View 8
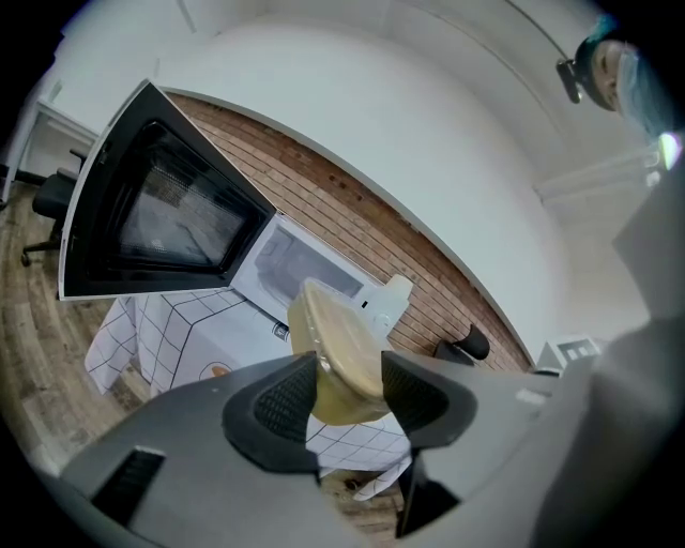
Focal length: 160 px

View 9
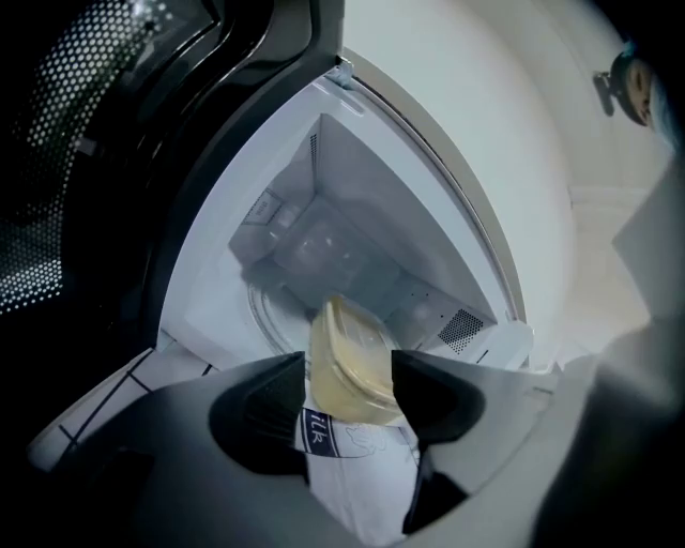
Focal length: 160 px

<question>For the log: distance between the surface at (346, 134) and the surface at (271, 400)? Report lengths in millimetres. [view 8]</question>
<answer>around 998 mm</answer>
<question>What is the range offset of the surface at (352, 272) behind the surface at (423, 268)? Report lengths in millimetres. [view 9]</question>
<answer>around 125 mm</answer>
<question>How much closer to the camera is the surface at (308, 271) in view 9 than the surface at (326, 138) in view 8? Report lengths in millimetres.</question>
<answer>303 mm</answer>
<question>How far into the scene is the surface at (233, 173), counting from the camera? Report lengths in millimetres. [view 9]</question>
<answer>around 69 mm</answer>
